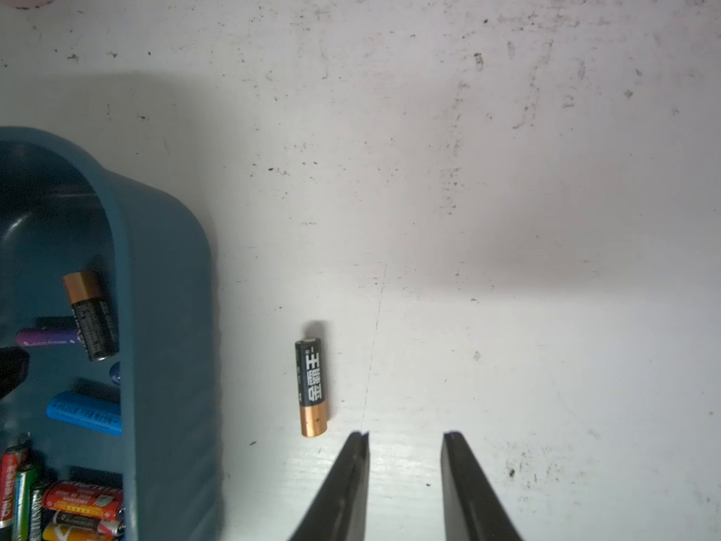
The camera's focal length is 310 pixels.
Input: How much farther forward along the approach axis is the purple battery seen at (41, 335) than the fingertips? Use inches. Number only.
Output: 3.3
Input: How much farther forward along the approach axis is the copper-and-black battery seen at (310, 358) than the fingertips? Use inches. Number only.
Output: 2.6
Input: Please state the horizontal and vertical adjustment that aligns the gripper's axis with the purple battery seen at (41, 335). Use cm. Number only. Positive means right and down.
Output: (-21.4, 2.4)
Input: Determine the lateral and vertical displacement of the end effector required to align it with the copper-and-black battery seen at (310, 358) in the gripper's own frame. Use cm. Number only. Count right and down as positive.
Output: (-4.8, 2.4)
